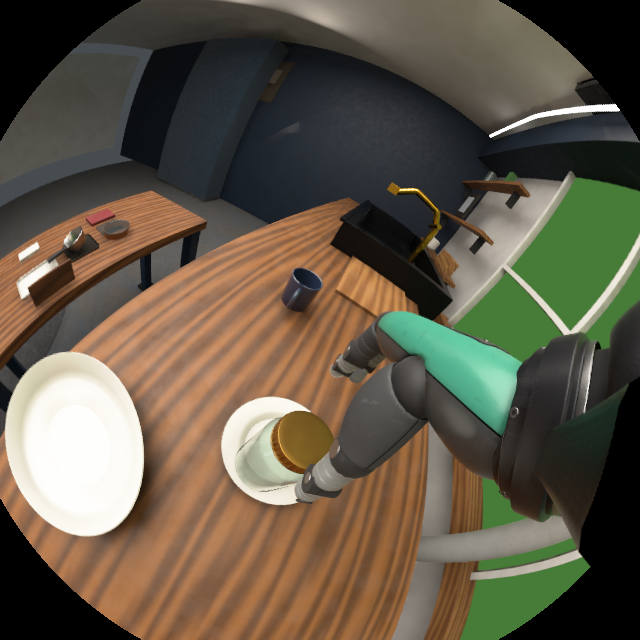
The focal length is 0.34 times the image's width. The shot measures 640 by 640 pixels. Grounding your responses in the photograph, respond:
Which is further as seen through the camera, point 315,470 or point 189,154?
point 189,154

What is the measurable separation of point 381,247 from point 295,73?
3.335 m

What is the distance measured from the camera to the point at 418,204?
8.215ft

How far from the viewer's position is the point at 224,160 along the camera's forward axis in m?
2.550

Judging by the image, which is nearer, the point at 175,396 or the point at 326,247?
the point at 175,396

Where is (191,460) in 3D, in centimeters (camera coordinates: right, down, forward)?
(-20.0, 21.9, 25.4)

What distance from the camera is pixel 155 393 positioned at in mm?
290

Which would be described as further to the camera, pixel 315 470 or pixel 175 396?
pixel 175 396

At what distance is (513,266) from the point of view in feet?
3.775

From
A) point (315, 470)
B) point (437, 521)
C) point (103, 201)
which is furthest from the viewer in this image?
point (103, 201)

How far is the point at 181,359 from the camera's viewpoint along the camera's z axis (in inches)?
14.08

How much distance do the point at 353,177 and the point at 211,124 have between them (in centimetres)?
230.9

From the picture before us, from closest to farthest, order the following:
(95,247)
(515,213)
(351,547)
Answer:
(351,547)
(95,247)
(515,213)

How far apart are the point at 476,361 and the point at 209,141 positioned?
382.9cm

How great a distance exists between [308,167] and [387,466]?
3.347 metres

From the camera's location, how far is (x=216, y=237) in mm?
2397

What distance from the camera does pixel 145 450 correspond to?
0.222 m

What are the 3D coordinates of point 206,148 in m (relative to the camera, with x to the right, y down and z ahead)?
(-1.707, -2.580, 2.300)

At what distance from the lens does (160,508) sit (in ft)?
0.571

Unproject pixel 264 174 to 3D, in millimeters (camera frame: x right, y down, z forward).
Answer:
(-853, -2236, 2811)

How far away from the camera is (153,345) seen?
0.340m

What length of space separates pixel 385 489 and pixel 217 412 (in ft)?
1.236

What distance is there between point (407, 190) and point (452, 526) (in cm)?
200.0
